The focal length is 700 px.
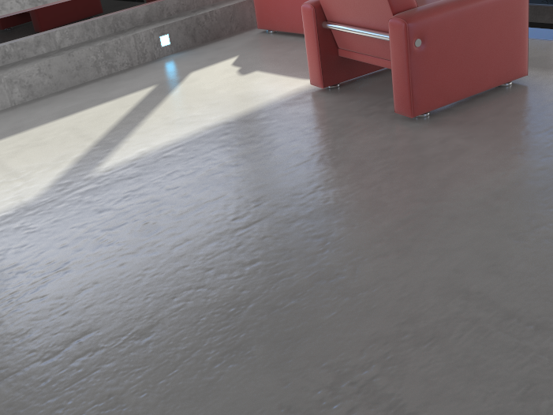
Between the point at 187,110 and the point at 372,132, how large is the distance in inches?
62.9

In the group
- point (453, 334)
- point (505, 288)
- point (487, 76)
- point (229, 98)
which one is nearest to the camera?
point (453, 334)

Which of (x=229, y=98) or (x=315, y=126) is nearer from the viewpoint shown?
(x=315, y=126)

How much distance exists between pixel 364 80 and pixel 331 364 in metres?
3.25

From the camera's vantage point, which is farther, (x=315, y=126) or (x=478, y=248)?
(x=315, y=126)

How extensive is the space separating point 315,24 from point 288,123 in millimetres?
794

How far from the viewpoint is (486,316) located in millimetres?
2615

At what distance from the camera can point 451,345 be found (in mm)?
2496

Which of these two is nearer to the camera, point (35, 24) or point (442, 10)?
point (442, 10)

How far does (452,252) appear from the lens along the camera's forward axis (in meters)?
3.03

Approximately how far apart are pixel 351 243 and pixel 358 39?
2.07m

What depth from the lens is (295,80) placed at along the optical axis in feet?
18.3

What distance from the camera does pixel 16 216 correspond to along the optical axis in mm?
3966

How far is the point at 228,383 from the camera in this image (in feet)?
8.12

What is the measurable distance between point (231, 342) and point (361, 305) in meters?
0.53

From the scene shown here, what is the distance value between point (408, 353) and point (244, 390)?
0.58m

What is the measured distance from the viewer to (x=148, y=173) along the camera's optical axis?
14.0 feet

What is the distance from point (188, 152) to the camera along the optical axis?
177 inches

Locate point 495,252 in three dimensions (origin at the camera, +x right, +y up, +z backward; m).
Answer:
(0.92, -0.19, -2.98)

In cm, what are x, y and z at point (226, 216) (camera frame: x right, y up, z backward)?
(-26, -5, -361)

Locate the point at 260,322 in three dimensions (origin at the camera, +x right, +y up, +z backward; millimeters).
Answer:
(-63, -449, -2764)

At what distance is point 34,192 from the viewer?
4.25m

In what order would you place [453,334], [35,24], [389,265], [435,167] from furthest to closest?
[35,24]
[435,167]
[389,265]
[453,334]
